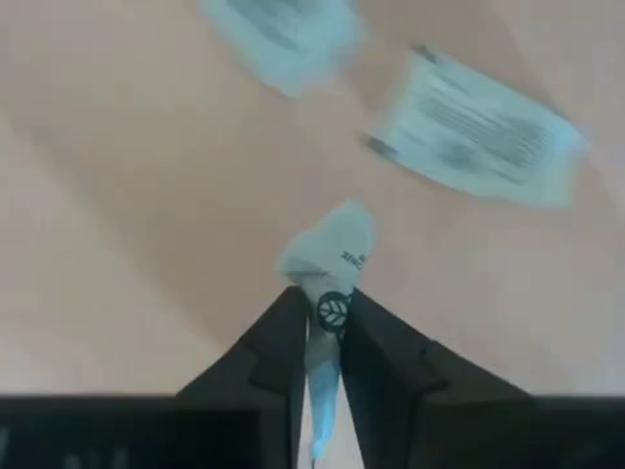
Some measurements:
how far the spot at (141, 54) from the spot at (251, 106)
A) 7.5 cm B) 0.8 cm C) 3.6 cm D) 1.7 cm
Answer: C) 3.6 cm
What's the 3D distance the spot at (60, 143) to the spot at (268, 250)?
A) 7.4 cm B) 25.0 cm C) 13.6 cm D) 4.0 cm
Answer: A) 7.4 cm
Camera-to-spot at (141, 54) range?
A) 22.9 cm B) 12.1 cm C) 6.4 cm
Answer: B) 12.1 cm
